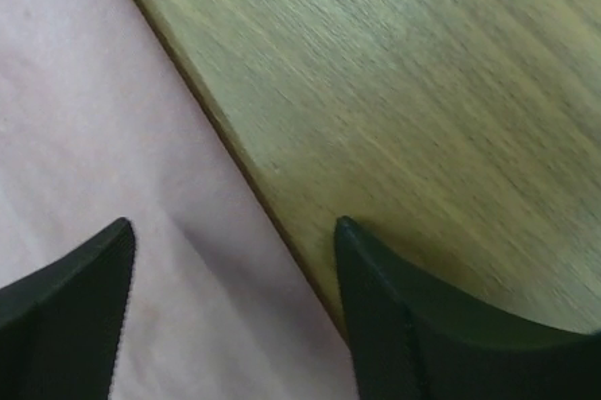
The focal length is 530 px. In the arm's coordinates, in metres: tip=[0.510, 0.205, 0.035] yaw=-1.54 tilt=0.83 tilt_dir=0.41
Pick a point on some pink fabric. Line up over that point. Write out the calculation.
Pink fabric: at (35, 117)
Going straight down, the gripper lands at: (253, 217)
Offset right in the image ≈ -0.077 m
Offset up in the image ≈ 0.031 m
Image right, in the arm's axes = (cos(yaw), sin(yaw)) = (cos(-1.54), sin(-1.54)) = (0.031, -1.000)
Image up, in the arm's axes = (-sin(yaw), cos(yaw)) = (1.000, 0.031)
Move = offset right * image right + offset up * image up = -0.077 * (0.031, -1.000) + 0.031 * (1.000, 0.031) = (0.029, 0.078) m
Target = tip + move = (0.510, 0.205) + (0.029, 0.078) = (0.539, 0.283) m
Distance to move = sqrt(0.029^2 + 0.078^2) = 0.083 m
Lined up before moving (within 0.02 m)? 0.083 >= 0.02, so no
